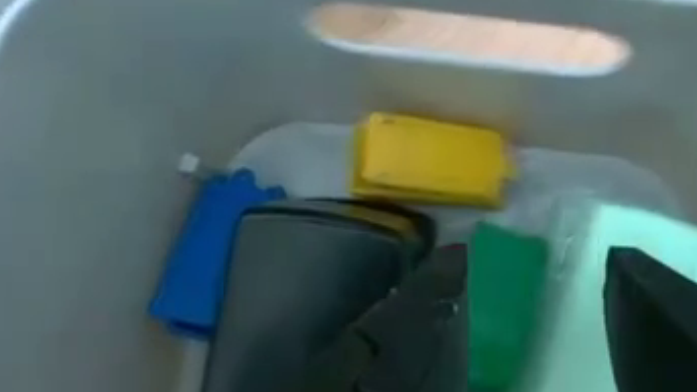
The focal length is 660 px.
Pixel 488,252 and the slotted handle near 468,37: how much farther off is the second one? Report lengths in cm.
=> 3.9 cm
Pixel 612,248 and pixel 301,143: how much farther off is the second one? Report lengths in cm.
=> 7.5 cm
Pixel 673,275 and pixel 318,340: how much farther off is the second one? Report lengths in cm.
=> 2.7 cm
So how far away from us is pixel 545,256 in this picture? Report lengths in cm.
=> 13.2 cm
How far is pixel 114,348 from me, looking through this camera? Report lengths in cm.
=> 14.7 cm
